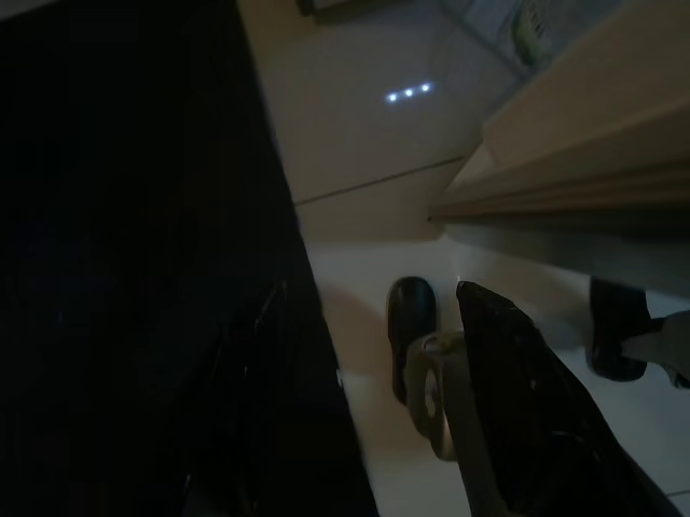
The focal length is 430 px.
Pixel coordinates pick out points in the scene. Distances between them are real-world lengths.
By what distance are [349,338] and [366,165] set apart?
263 mm

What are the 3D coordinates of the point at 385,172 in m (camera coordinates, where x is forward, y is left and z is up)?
(0.649, -0.060, 0.130)

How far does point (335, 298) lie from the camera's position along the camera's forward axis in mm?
656

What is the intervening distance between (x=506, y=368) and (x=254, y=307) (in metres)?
0.054

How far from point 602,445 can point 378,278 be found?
0.585 m

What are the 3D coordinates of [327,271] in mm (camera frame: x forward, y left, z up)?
(656, 27, -19)

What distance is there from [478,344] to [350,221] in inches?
22.02

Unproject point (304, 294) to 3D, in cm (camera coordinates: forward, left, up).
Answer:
(65.4, 6.1, -5.3)

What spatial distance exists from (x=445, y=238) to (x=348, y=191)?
6.38 inches

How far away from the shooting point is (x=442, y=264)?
0.642 metres

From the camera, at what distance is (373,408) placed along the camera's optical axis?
2.116 feet

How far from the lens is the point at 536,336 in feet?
0.277

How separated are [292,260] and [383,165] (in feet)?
0.649

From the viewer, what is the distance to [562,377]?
0.076m

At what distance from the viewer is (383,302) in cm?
65.0

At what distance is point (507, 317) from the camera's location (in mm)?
91

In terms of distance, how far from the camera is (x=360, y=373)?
0.648 meters

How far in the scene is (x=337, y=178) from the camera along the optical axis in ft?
2.151
